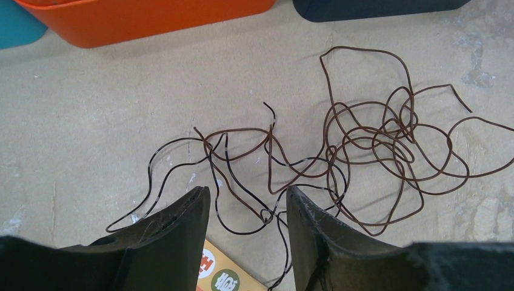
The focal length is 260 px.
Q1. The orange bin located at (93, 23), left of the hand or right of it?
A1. Left

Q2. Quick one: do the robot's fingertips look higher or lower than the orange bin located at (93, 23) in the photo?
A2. Lower

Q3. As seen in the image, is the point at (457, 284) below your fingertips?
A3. Yes

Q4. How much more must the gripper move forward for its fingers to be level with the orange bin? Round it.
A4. 10 cm

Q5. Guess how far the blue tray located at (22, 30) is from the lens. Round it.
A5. 19 cm

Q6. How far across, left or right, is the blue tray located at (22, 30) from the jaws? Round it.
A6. Left by 16 cm

